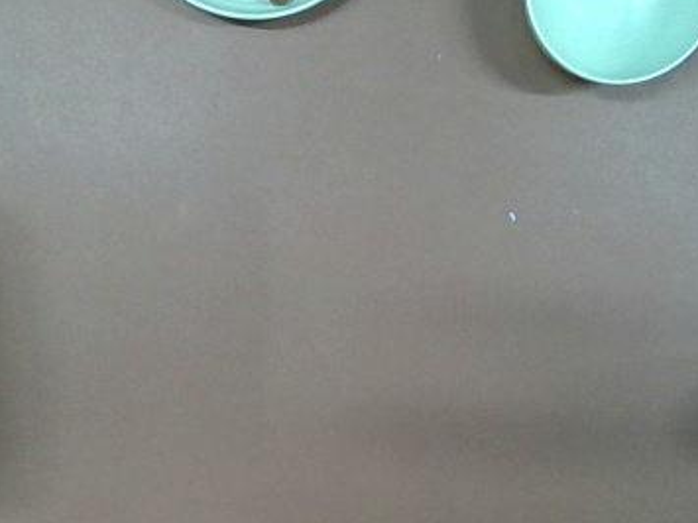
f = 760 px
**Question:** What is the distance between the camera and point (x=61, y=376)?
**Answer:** 23.8 in.

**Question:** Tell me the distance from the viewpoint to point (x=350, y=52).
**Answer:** 23.3 in.

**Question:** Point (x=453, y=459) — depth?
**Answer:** 24.7 in.

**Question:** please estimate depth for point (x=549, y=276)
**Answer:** 24.2 in.

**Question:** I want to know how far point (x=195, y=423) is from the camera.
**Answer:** 24.2 in.

